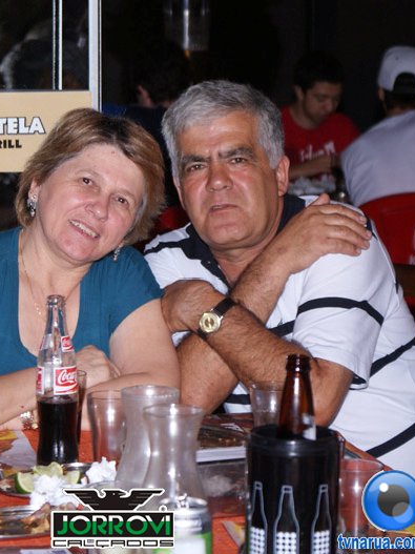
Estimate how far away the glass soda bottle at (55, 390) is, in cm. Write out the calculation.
Edges: (57, 295), (57, 464)
True size ≈ 24.0 cm
Apparent size = 464 - 295 = 169 px
Focal length ≈ 2420 px
Depth = focal length · true size / apparent size = 2420 · 24.0 / 169 = 343.7 cm
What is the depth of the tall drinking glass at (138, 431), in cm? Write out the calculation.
Edges: (146, 385), (140, 486)
True size ≈ 14.1 cm
Apparent size = √((146 - 140)² + (486 - 385)²) = 101 px
Depth = focal length · true size / apparent size = 2420 · 14.1 / 101 = 337.8 cm
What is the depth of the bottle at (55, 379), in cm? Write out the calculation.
Edges: (56, 294), (58, 464)
True size ≈ 24.1 cm
Apparent size = √((58 - 56)² + (464 - 294)²) = 170 px
Depth = focal length · true size / apparent size = 2420 · 24.1 / 170 = 343.1 cm
